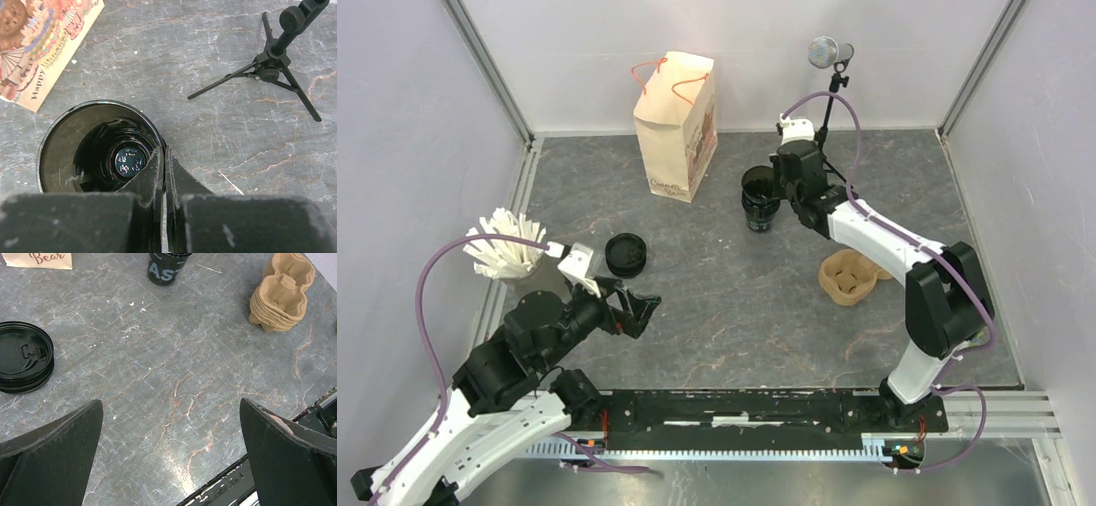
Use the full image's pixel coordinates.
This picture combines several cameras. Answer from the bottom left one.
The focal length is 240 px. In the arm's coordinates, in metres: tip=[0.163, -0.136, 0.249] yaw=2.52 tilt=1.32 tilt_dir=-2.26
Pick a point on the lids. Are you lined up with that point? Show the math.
Lids: at (13, 356)
Going straight down, the gripper lands at: (128, 451)
Offset right in the image ≈ -0.171 m
Offset up in the image ≈ 0.115 m
Image right, in the arm's axes = (cos(yaw), sin(yaw)) = (cos(2.52), sin(2.52)) = (-0.813, 0.582)
Image up, in the arm's axes = (-sin(yaw), cos(yaw)) = (-0.582, -0.813)
Move = offset right · image right + offset up · image up = -0.171 · (-0.813, 0.582) + 0.115 · (-0.582, -0.813) = (0.072, -0.193) m
Target = tip + move = (0.163, -0.136) + (0.072, -0.193) = (0.235, -0.329) m
Distance to move = √(0.072² + (-0.193)²) = 0.206 m
Lined up (within 0.02 m)? 0.206 ≥ 0.02, so no
